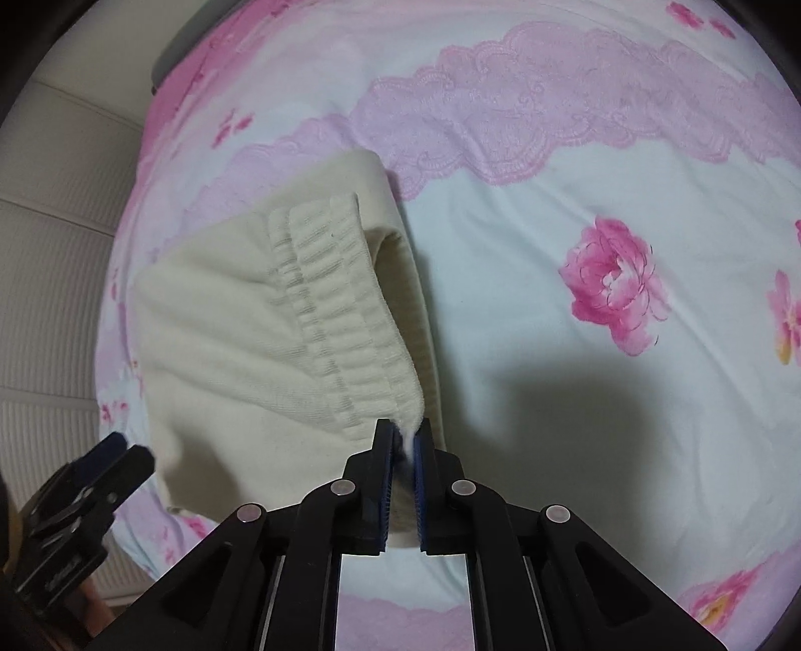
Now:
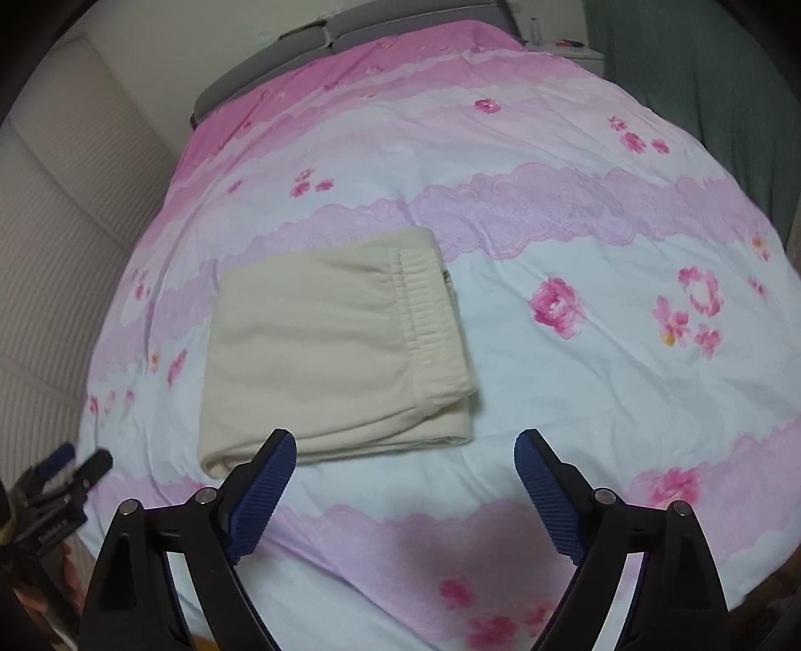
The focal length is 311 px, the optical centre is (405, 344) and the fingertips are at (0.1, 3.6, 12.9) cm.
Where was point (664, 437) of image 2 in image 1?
[740, 536]
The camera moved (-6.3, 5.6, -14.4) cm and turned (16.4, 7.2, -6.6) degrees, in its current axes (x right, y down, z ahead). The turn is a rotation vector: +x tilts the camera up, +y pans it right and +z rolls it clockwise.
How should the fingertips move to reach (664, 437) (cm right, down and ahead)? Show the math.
In image 1: (740, 536)
Lens distortion: too large to triangulate
Depth by eye ≈ 19.4 cm
Right of the camera ≈ 23.0 cm
Down from the camera ≈ 8.2 cm
From the fingertips = (right, down, depth) - fingertips = (23.0, 8.2, 19.4) - (0.1, 3.6, 12.9) = (22.9, 4.6, 6.5) cm
Is that point where the fingertips would close? no
